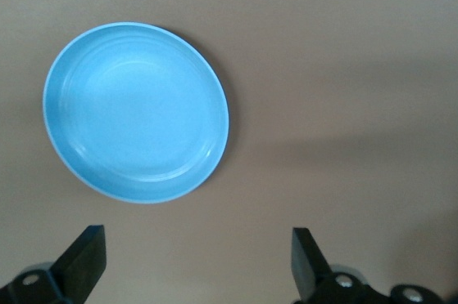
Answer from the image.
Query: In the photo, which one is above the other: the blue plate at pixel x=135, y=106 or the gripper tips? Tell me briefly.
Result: The blue plate at pixel x=135, y=106 appears above the gripper tips in the photo.
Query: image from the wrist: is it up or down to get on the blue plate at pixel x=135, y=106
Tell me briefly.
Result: Up from the camera's view.
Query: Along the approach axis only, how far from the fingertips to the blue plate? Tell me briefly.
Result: 19.3 centimeters ahead.
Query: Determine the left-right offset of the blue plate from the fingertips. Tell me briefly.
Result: Should be 8.3 centimeters left.
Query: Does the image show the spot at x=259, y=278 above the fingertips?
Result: No.
